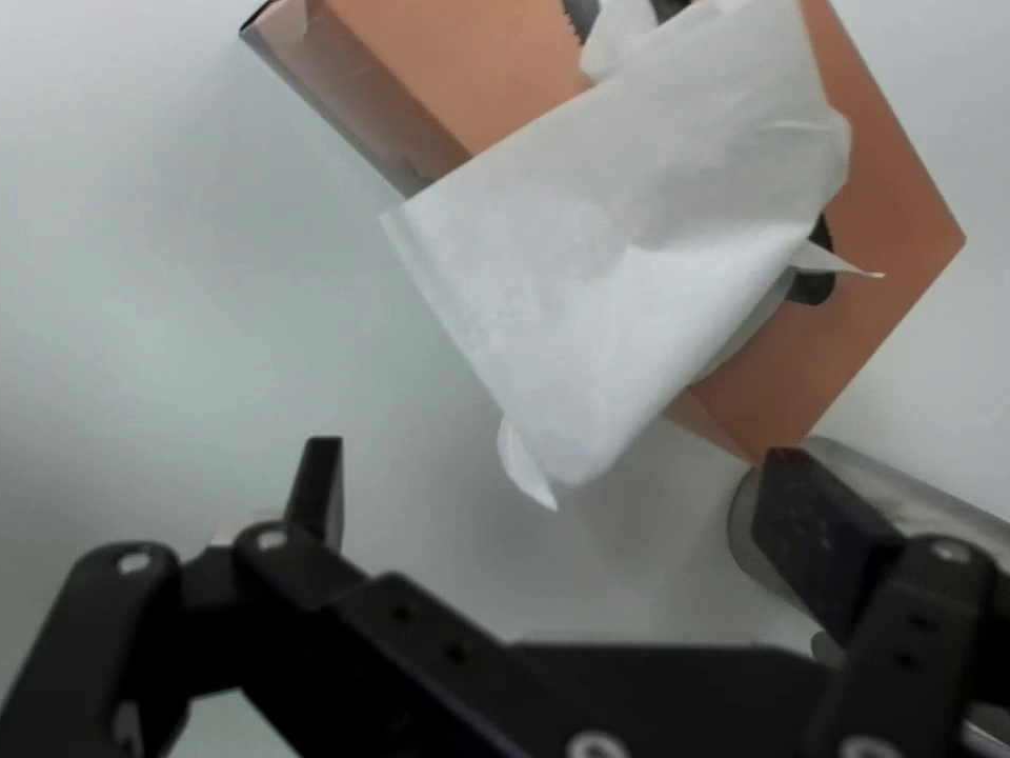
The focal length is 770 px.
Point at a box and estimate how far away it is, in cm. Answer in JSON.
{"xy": [430, 75], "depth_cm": 20.4}
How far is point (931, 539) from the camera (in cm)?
12.0
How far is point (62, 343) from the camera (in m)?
0.308
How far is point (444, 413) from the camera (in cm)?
37.7
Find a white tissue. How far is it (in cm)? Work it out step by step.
Position in the image: (599, 245)
Edges: (471, 363), (811, 54)
Span in the image = sqrt((811 - 471)**2 + (363 - 54)**2) = 459 px
Physical span ~ 9.3 cm
Depth = focal length * physical span / span in the image = 770 * 9.3 / 459 = 15.6 cm
